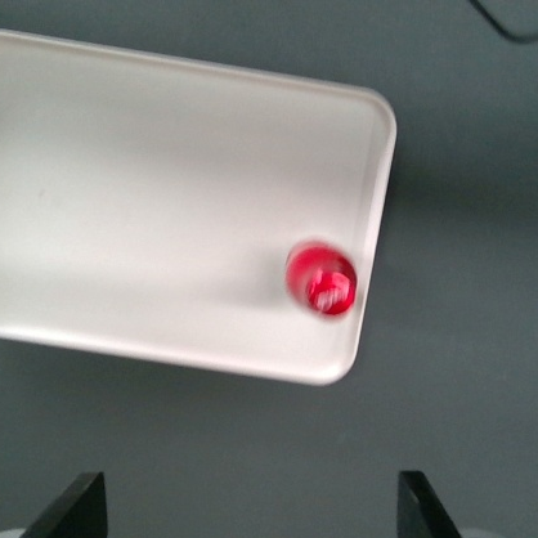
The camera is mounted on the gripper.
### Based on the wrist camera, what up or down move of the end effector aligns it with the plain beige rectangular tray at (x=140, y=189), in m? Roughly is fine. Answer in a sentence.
The up/down offset of the plain beige rectangular tray from the tool axis, in the gripper's own frame, is 0.12 m up.

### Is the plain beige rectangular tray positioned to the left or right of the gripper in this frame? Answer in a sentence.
To grasp the plain beige rectangular tray, the jaws have to slide left.

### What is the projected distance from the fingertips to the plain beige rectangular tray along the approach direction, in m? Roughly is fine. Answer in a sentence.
The gripper's remaining advance to be level with the plain beige rectangular tray is 0.30 m.

